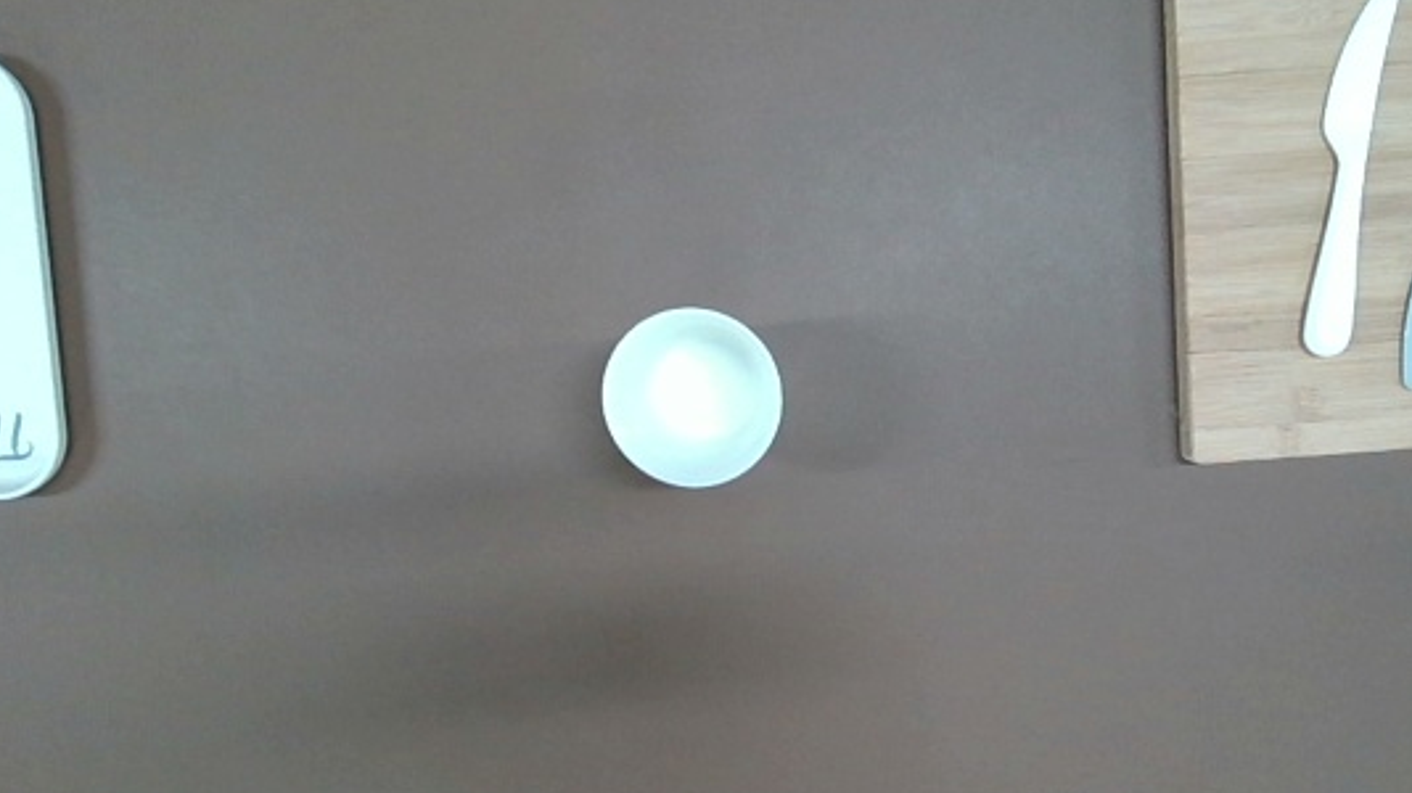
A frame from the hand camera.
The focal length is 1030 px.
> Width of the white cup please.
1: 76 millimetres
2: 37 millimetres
1
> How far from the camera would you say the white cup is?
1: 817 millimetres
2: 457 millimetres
2
